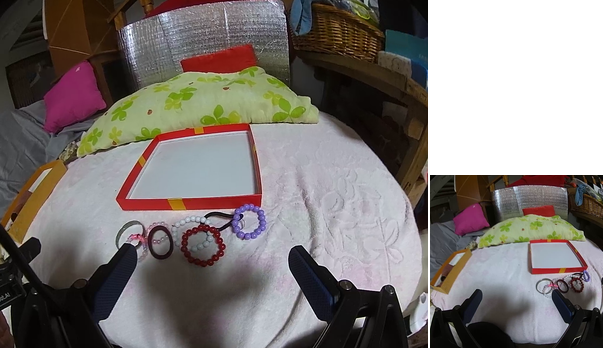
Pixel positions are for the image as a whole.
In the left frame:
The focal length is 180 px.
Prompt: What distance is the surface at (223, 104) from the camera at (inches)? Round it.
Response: 20 in.

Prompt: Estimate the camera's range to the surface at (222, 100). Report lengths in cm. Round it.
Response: 52 cm.

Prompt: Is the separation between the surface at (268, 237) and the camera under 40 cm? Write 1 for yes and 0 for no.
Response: 1

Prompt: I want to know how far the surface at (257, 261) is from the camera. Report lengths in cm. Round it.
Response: 22 cm.

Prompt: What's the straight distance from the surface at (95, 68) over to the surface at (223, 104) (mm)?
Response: 845 mm.

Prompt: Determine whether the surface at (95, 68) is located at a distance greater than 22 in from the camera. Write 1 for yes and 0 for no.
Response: 1

